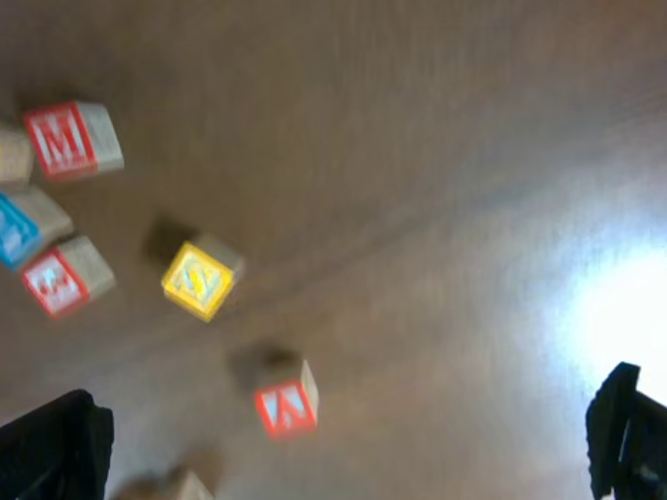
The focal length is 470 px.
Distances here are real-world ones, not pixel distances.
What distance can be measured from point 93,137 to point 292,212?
113 millimetres

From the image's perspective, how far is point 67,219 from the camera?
0.275 meters

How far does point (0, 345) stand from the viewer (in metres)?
0.299

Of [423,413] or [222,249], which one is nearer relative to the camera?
[222,249]

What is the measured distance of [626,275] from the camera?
0.280m

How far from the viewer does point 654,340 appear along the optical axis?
290 mm

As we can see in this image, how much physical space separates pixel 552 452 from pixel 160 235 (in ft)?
0.958

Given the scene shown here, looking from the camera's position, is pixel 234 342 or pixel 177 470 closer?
pixel 234 342

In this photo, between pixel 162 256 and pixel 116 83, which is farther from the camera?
pixel 162 256

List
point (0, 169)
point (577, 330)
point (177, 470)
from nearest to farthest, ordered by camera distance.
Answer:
1. point (0, 169)
2. point (577, 330)
3. point (177, 470)

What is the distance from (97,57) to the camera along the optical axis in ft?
0.834

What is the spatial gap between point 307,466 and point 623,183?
0.267 meters

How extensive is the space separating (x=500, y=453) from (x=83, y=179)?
0.319 metres

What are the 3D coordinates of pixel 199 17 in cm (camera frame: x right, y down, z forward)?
(-7.3, -12.6, 24.9)

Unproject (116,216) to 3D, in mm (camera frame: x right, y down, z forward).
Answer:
(-131, -20, 276)

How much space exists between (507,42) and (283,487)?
12.43 inches

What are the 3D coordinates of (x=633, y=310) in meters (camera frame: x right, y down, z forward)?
(0.184, 0.037, 0.285)

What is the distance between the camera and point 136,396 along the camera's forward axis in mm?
307

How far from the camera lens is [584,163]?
0.264 metres

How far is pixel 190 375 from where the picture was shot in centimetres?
30.2

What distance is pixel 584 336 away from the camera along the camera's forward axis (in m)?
0.290

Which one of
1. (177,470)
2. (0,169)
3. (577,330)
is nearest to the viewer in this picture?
(0,169)

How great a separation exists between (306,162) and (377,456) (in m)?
0.202
